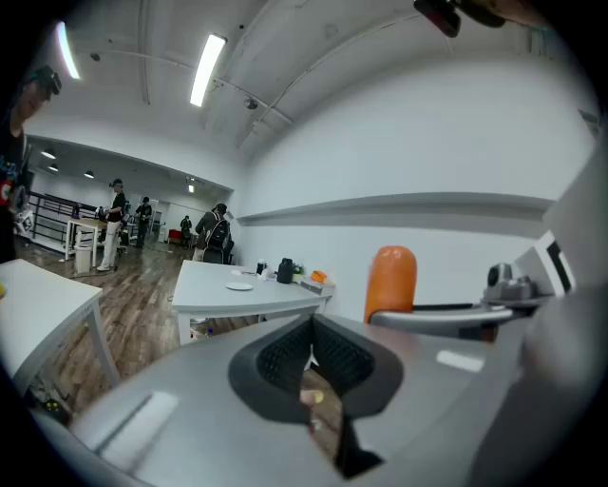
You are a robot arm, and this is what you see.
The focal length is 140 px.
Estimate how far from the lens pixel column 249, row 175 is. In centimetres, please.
285.9

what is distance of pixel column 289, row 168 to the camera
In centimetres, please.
166.6

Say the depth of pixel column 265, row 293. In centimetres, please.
86.4

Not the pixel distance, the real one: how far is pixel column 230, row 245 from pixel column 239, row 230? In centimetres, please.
37.7

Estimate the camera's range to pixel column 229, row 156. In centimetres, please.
273.3

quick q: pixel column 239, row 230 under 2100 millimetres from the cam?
No

